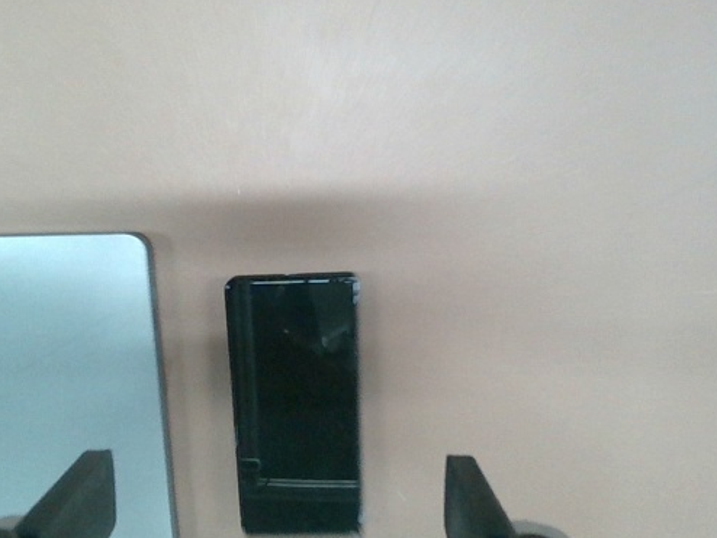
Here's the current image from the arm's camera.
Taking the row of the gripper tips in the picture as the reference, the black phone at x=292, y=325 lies above it.
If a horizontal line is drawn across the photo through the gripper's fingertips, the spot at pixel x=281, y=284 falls above it.
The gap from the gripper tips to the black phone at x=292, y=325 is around 13 cm.
